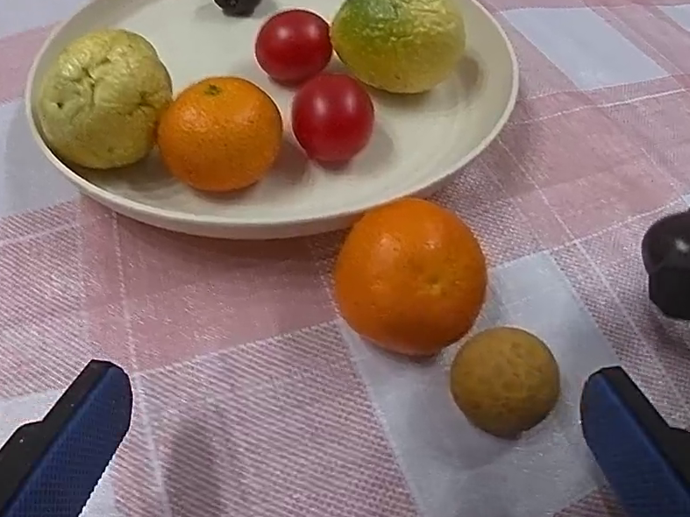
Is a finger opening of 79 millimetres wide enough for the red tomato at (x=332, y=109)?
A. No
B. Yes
B

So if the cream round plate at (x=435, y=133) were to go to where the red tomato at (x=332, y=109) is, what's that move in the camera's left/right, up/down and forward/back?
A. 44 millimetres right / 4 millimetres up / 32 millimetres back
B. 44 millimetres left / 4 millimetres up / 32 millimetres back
B

